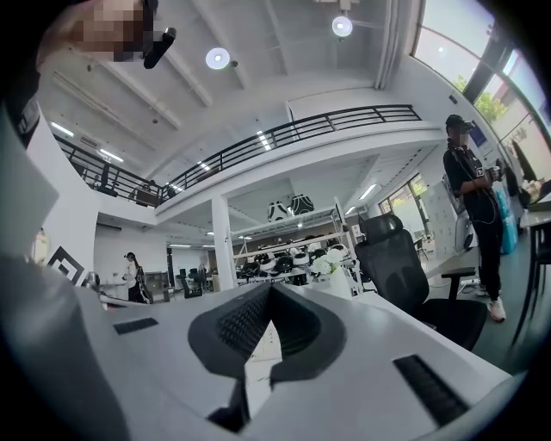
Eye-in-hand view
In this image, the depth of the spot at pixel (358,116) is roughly 214.9 cm.
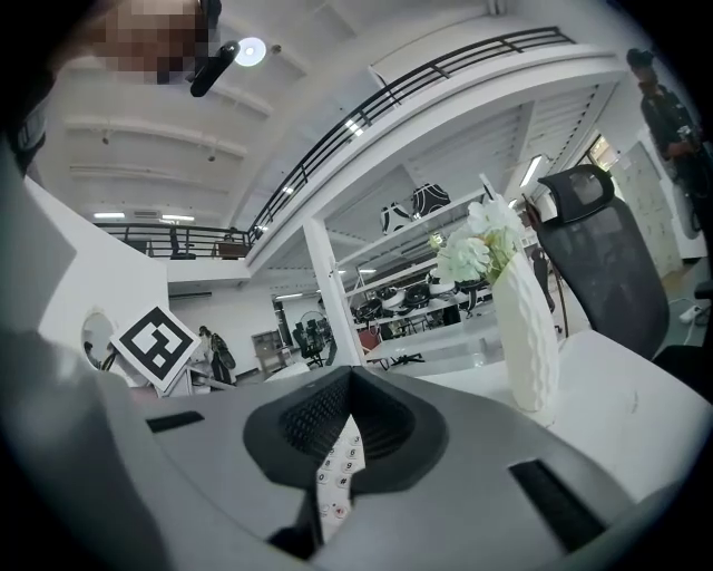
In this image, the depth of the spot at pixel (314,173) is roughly 256.7 cm.
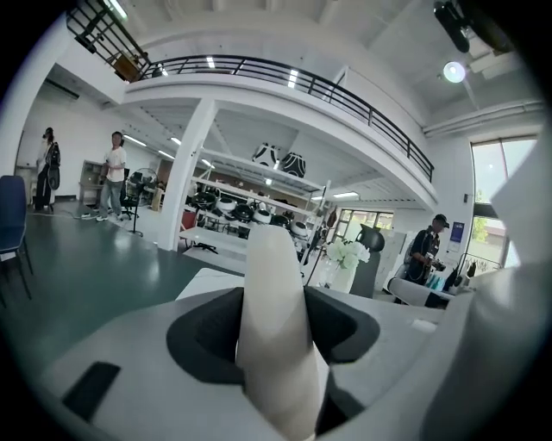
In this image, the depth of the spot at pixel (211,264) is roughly 172.1 cm.
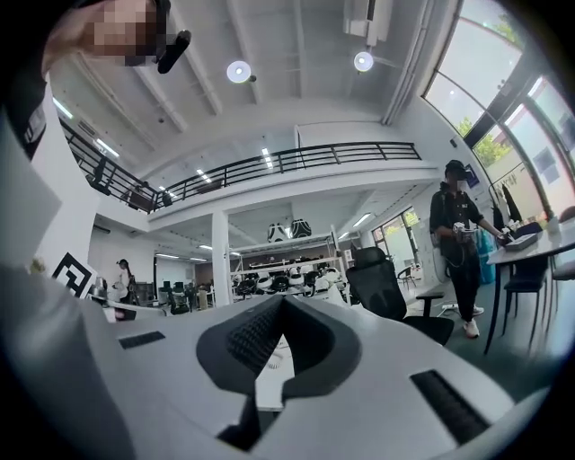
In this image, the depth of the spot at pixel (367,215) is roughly 391.7 cm.
